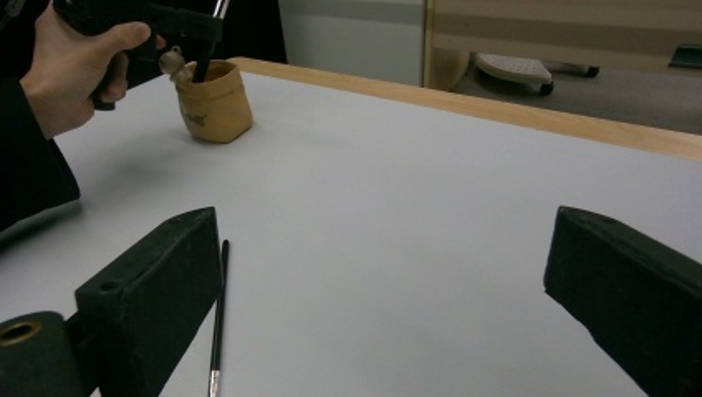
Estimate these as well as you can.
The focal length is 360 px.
Query: How far away from the viewer does the small tan pouch-like cup at 214,101 sit?
Result: 399 millimeters
Query: Checking: how far is the thin brush at 219,318 from my camera right now?
Result: 244 millimeters
Query: Which one's further back, point 649,192 or point 558,47?
Result: point 558,47
Query: Which object lies further away from the lens, point 687,153 or point 48,277?
Result: point 687,153
